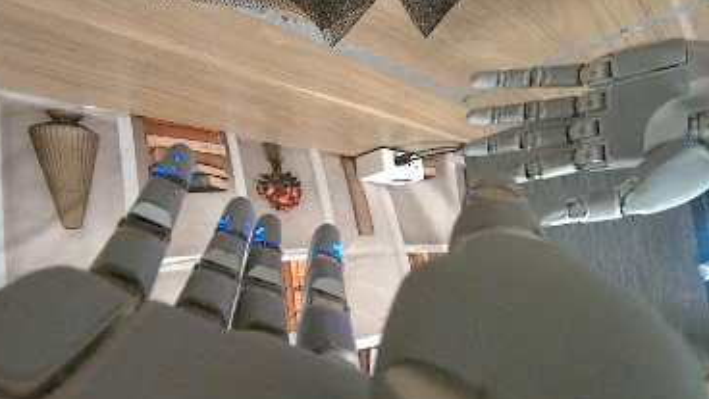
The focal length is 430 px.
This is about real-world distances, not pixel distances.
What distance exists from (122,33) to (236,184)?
28.3cm

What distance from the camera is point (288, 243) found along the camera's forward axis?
0.692m

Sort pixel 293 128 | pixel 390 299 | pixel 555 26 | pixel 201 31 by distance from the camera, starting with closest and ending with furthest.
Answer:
pixel 201 31 < pixel 555 26 < pixel 293 128 < pixel 390 299

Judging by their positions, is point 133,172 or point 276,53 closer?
point 276,53

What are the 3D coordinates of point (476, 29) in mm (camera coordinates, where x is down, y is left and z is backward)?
(-167, -126, -503)

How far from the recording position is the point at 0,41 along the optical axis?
36.2 cm

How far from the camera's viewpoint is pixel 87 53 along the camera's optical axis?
0.404 metres

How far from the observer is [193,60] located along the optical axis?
454 millimetres

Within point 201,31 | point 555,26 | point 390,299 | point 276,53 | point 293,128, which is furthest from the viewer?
point 390,299

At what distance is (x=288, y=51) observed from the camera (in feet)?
1.544

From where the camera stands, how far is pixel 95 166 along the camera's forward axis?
0.494 meters

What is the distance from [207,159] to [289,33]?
24.6 cm

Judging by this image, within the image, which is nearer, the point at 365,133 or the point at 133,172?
the point at 133,172

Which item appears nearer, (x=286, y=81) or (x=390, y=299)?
(x=286, y=81)

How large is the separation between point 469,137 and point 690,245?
1518mm

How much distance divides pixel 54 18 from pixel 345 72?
1.029 ft

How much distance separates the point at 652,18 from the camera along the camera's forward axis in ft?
1.800

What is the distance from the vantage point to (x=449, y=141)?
34.80 inches

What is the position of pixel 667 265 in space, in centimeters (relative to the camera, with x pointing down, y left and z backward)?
(23.7, -114.9, -179.7)

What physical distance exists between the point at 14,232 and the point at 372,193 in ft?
2.079

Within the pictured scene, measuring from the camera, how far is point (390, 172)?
0.870 metres

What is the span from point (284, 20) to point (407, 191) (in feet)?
2.055

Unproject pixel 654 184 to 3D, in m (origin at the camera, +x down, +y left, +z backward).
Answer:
(-0.009, -0.231, -0.381)
